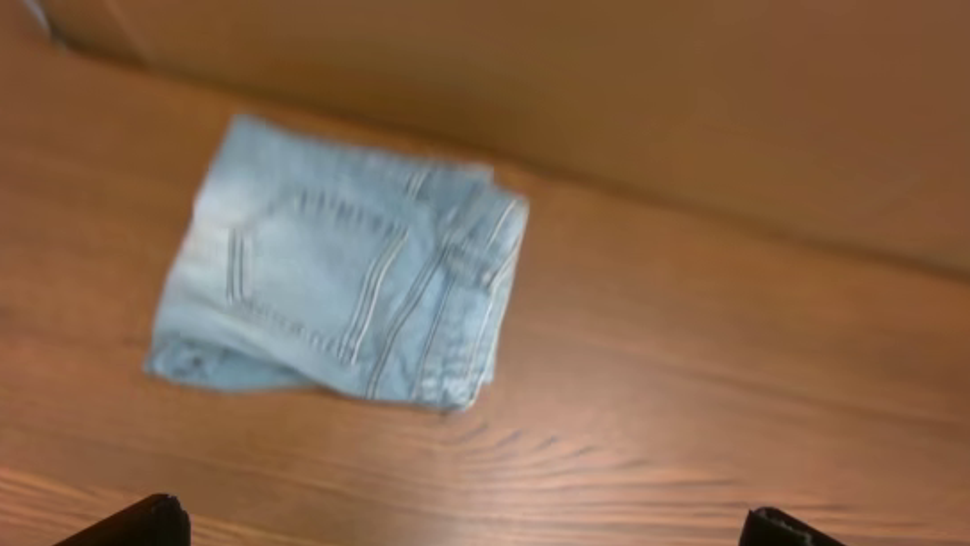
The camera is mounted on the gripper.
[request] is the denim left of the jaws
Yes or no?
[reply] Yes.
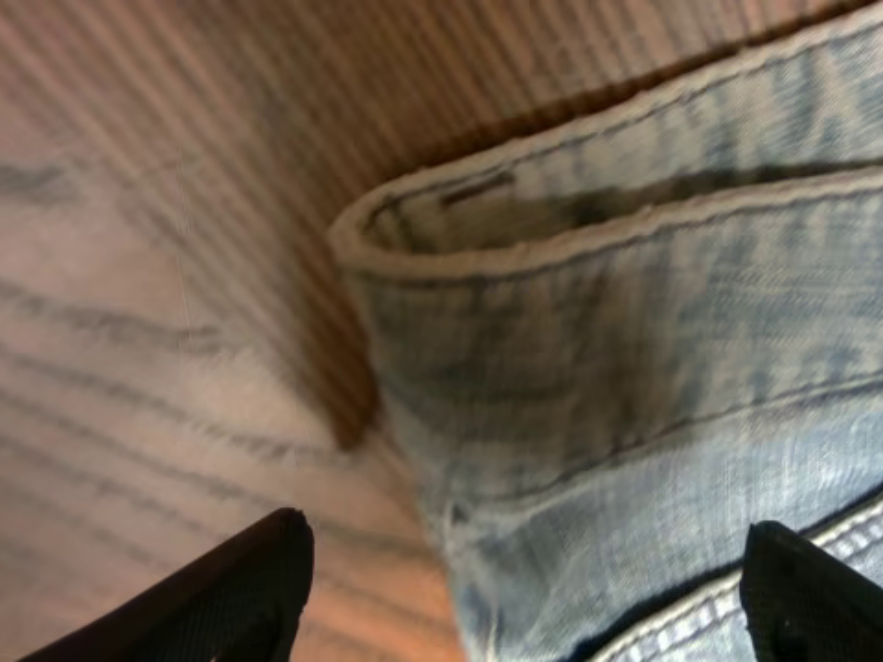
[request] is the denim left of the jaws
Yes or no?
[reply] No.
